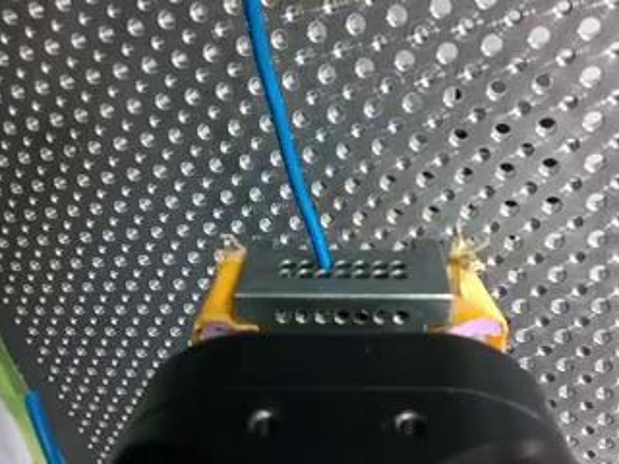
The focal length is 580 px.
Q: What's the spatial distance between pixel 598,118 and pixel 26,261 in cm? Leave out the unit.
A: 39.0
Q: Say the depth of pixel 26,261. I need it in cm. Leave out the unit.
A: 43.8
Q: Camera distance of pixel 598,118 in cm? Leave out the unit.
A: 25.4
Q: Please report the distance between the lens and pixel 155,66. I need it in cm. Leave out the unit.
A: 32.4
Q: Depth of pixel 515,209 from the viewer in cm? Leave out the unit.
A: 29.1
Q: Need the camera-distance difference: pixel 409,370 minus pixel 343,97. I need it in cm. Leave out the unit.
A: -21.2
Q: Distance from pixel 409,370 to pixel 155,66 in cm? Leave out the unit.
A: 28.5
